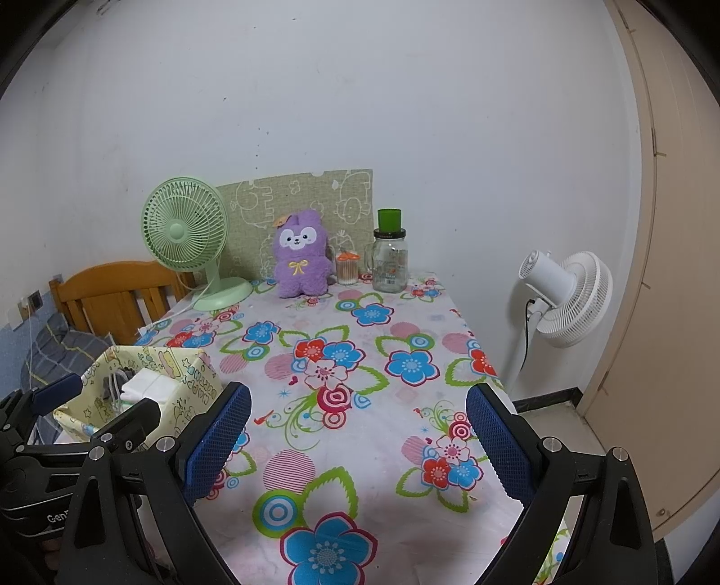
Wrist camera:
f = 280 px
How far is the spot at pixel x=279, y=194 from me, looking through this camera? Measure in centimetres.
It's roughly 67.7 centimetres from the lens.
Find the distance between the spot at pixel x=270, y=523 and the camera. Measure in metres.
Somewhere near 0.197 metres.
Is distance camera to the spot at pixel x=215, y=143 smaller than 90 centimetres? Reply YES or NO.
YES.
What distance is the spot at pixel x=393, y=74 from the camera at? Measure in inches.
Close to 20.6 inches.
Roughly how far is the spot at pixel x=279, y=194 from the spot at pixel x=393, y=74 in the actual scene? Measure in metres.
Best guess: 0.453 metres.
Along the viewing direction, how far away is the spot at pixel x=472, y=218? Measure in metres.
Depth: 0.706 metres.
